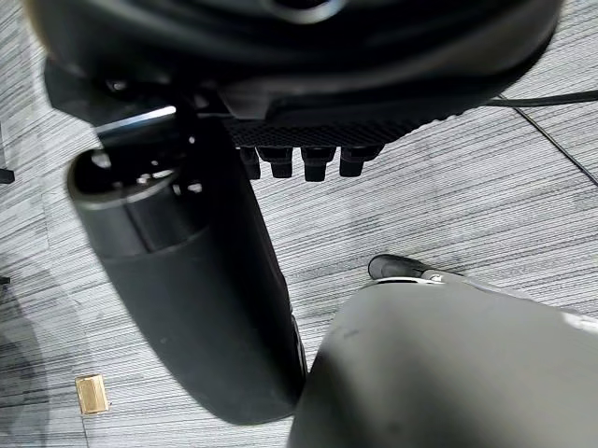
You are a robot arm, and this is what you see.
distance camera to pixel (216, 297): 3 inches
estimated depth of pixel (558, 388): 3 inches
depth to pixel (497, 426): 3 inches
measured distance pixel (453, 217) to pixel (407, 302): 20 inches
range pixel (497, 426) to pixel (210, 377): 3 inches
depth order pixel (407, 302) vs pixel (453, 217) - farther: pixel (453, 217)
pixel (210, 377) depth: 3 inches
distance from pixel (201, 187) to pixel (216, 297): 1 inch
